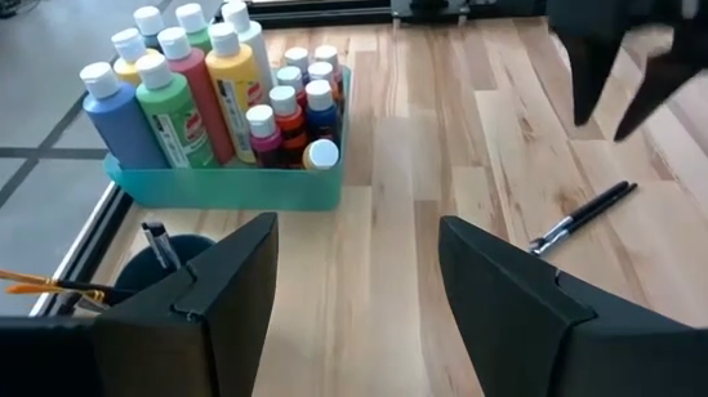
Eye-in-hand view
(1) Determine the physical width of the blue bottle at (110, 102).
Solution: My estimate is 4.4cm.
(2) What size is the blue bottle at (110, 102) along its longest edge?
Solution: Looks like 10.9cm.
